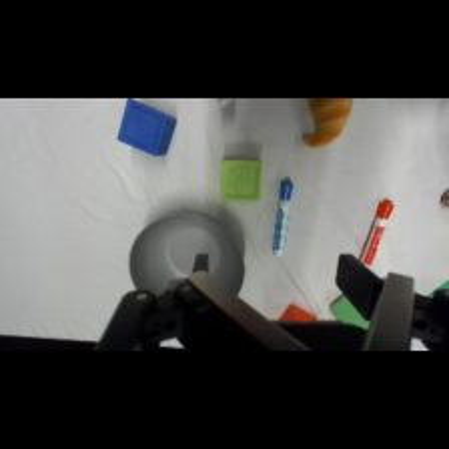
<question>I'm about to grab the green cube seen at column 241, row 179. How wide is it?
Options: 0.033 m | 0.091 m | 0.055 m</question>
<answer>0.055 m</answer>
